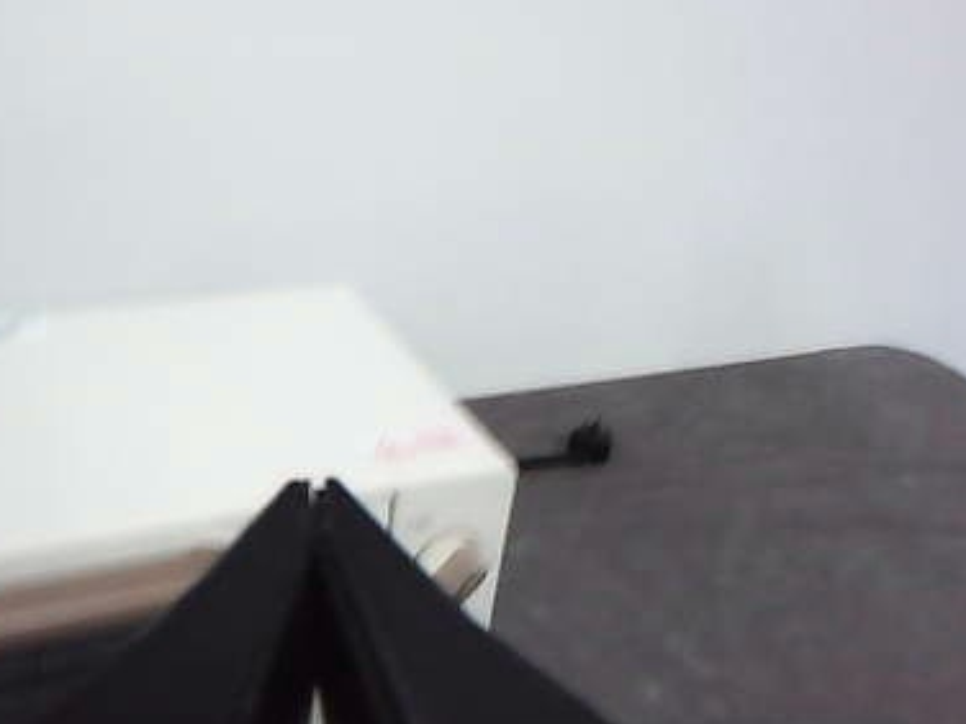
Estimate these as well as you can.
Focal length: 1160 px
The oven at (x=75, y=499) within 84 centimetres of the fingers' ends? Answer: Yes.
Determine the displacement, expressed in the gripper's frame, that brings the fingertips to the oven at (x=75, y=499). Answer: Left: 10.0 centimetres, down: 18.5 centimetres and forward: 32.2 centimetres.
